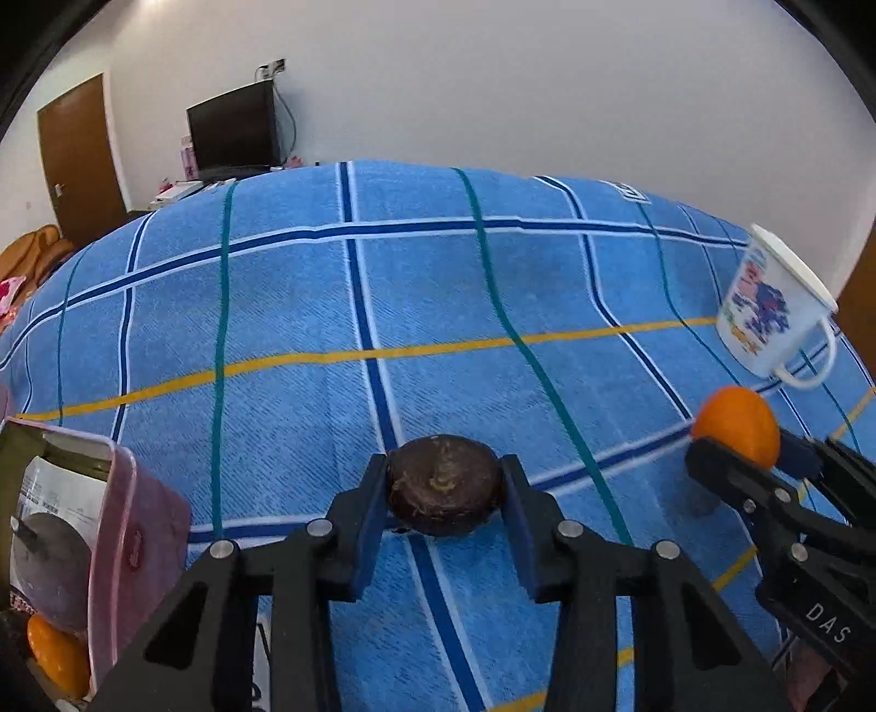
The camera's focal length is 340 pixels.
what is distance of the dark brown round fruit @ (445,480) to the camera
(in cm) 10.0 centimetres
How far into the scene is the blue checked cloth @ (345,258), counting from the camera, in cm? 17.2 centimetres
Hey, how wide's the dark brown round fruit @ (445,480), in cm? 3.6 centimetres
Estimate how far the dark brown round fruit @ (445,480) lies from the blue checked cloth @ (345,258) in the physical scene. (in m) 0.132 metres
